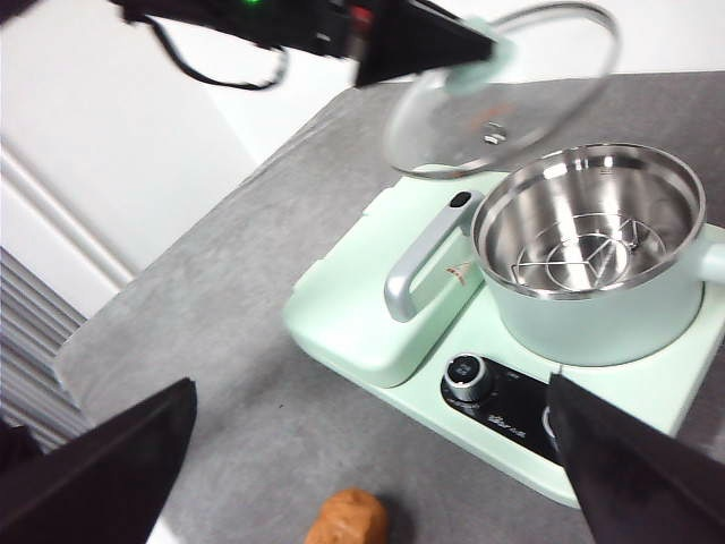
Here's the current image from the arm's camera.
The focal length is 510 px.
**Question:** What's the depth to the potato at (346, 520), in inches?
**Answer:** 15.0 in

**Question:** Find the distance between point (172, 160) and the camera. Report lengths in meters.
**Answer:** 1.512 m

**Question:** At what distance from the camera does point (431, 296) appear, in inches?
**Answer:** 17.5 in

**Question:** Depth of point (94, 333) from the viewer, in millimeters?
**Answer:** 820 mm

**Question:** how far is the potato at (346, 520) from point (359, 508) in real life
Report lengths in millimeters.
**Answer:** 14 mm

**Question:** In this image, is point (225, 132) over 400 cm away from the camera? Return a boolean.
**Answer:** false

